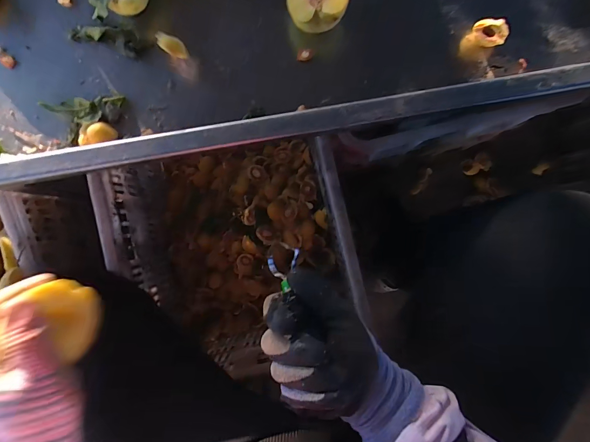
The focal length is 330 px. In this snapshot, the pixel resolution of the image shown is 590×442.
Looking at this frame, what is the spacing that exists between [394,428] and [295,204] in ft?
1.26

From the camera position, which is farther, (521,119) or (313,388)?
(521,119)

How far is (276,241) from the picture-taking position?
1.915 feet

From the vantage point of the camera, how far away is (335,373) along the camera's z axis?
245mm

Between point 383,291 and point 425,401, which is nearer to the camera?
point 425,401

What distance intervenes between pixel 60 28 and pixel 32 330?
1.098 ft

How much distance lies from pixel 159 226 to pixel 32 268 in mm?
207

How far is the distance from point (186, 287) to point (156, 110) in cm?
38.9

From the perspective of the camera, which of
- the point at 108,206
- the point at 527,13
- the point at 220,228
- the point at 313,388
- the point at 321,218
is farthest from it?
the point at 220,228

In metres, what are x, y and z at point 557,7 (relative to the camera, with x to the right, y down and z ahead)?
(0.284, -0.230, 0.354)

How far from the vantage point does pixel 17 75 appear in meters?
0.37

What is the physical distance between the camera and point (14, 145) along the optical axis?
1.200 feet

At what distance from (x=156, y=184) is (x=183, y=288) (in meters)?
0.21

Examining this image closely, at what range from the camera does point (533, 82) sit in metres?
0.30

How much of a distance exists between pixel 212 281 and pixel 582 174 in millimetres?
762

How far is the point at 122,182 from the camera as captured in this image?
546mm

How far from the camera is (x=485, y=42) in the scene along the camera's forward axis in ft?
1.13

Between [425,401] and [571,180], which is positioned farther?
[571,180]

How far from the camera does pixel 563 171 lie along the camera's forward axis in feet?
2.25

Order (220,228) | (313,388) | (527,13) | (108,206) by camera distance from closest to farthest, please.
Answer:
(313,388), (527,13), (108,206), (220,228)

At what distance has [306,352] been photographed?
0.826 ft

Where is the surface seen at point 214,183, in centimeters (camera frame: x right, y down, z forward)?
(-16.6, -7.7, 67.3)

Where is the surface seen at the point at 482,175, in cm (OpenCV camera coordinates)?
(41.5, -10.0, 72.6)
